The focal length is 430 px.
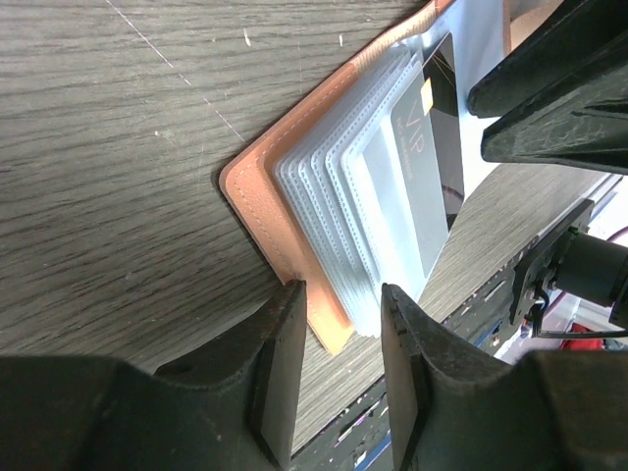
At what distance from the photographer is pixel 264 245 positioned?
134 mm

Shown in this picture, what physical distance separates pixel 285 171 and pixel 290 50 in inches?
1.32

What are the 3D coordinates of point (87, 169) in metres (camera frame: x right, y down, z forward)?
(-0.048, -0.014, 0.093)

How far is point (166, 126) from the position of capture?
10.2cm

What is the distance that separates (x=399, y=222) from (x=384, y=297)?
0.115ft

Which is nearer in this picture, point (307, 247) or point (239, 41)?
point (239, 41)

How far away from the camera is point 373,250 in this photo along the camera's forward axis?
139mm

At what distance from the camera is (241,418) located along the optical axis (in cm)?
6.4

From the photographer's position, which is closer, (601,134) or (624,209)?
(601,134)

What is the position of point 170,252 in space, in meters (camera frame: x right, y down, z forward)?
(-0.037, 0.004, 0.114)

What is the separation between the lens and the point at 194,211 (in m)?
0.115

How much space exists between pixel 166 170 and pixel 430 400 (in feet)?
0.262

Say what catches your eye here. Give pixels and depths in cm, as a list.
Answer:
- black credit card (444, 108): 15.7 cm
- salmon-brown card holder (261, 191): 12.5 cm

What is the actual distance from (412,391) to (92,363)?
0.052 meters

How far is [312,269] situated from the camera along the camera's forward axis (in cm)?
14.9

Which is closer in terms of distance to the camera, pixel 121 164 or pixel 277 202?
pixel 121 164

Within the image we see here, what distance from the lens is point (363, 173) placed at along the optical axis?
0.400 ft

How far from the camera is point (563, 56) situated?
0.523ft
